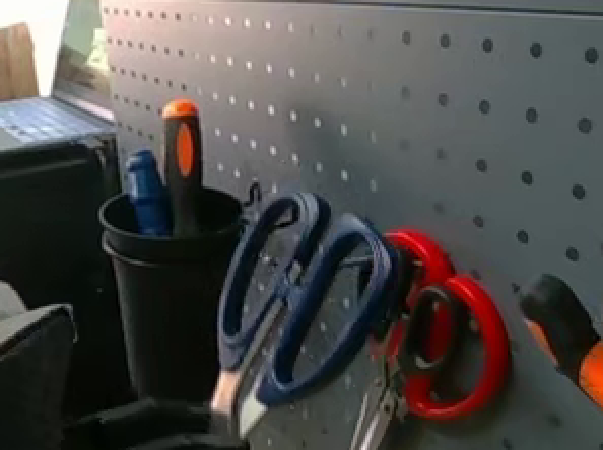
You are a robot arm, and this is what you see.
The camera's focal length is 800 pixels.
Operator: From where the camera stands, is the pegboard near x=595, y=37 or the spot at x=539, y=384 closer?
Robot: the pegboard near x=595, y=37
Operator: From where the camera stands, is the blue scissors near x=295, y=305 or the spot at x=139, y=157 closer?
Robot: the blue scissors near x=295, y=305
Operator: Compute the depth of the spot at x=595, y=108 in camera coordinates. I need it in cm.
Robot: 27.5cm
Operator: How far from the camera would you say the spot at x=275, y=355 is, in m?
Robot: 0.299m
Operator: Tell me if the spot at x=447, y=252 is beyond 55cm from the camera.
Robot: nope
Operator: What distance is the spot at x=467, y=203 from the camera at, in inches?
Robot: 13.3in
